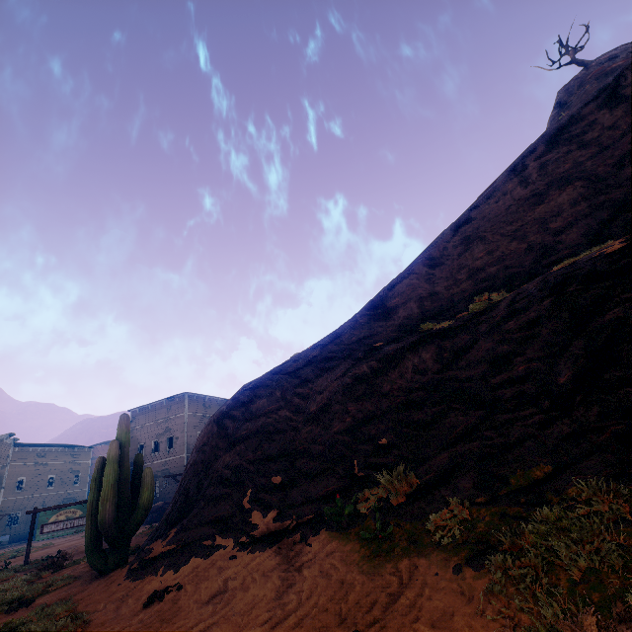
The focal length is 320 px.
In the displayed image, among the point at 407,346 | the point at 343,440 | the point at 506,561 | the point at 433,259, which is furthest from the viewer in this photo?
the point at 433,259

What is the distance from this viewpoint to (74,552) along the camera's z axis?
1118 cm

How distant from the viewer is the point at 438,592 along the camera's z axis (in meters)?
3.38

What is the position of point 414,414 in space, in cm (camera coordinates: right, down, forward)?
(237, 237, 761)

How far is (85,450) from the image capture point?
50.8 metres

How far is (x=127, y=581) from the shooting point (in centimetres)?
673

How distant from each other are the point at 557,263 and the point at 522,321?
3.66 m

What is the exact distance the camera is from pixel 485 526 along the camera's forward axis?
13.4 ft

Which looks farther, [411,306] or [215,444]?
[411,306]

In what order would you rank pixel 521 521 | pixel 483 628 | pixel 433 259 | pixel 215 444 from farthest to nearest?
1. pixel 433 259
2. pixel 215 444
3. pixel 521 521
4. pixel 483 628

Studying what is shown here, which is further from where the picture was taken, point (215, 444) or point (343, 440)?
point (215, 444)

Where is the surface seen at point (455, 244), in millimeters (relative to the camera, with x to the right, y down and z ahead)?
(5945, -3046, 13445)

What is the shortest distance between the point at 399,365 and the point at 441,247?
7.23m

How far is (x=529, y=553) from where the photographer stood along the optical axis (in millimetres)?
3361

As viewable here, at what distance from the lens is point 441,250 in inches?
543

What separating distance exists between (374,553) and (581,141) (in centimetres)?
1433

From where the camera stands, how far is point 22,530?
40094 mm

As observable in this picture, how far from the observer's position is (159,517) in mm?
24734

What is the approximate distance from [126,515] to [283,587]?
665cm

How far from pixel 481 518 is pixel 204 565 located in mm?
5135

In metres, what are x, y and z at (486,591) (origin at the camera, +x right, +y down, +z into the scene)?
(1.67, 2.70, 3.10)

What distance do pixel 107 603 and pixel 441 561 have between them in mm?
6502

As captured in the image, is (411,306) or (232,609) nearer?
(232,609)
